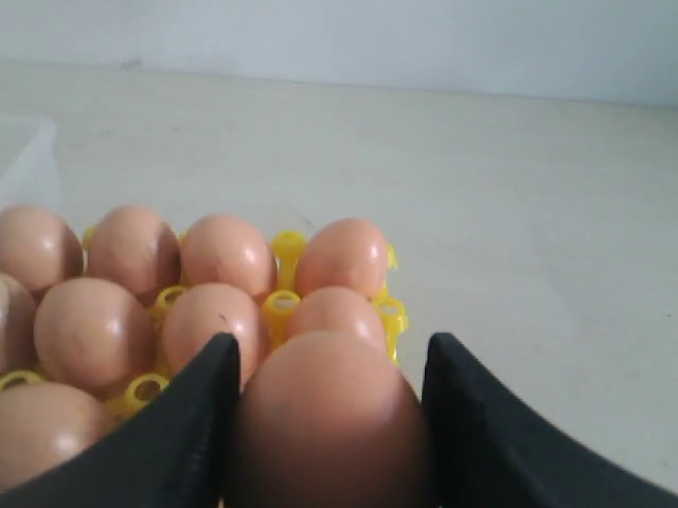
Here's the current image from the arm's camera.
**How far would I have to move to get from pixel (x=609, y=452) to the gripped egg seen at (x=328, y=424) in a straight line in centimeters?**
21.9 centimeters

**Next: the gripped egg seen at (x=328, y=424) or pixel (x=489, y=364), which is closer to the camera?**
the gripped egg seen at (x=328, y=424)

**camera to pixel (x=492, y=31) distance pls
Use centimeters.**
47.7 centimeters

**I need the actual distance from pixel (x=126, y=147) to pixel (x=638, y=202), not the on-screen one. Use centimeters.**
40.2 centimeters

